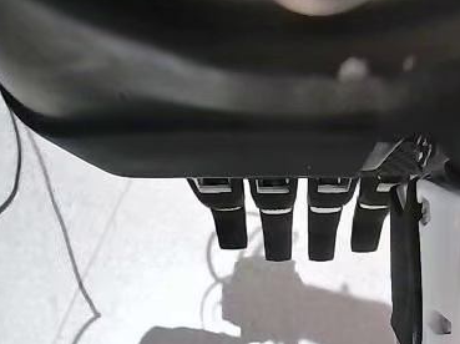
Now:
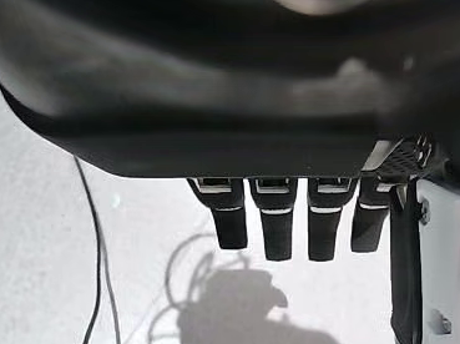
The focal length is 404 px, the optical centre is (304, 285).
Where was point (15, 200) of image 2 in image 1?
out of view
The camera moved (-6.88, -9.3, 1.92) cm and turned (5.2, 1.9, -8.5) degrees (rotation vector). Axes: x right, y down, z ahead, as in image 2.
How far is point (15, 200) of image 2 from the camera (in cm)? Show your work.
Same point in image 1: out of view, so can't triangulate
Depth by eye ≈ 49.0 cm
